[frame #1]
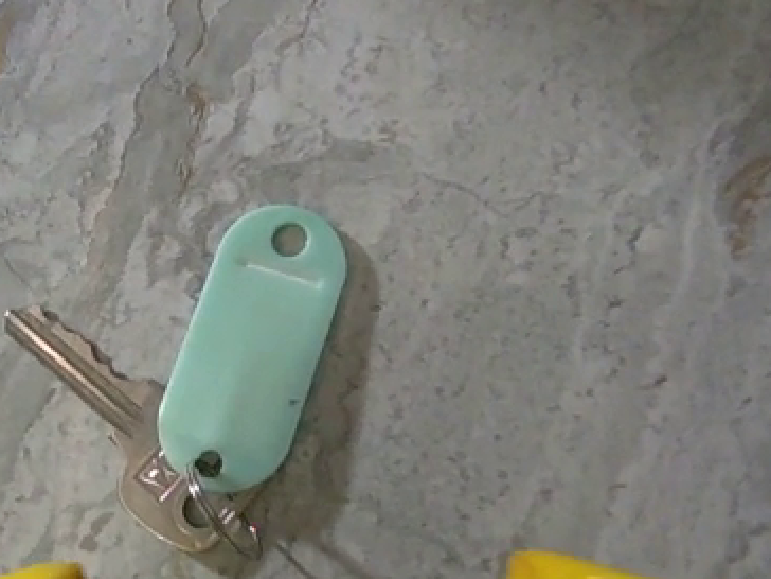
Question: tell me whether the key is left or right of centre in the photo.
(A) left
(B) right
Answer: (A)

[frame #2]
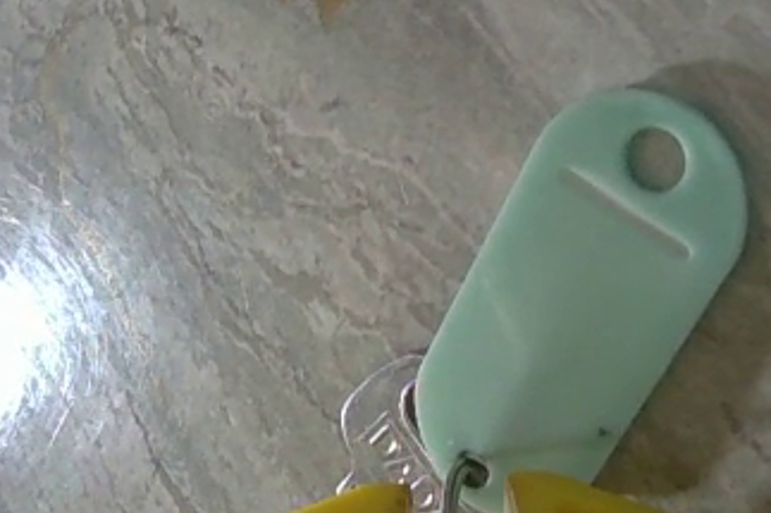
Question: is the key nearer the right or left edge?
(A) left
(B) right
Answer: (B)

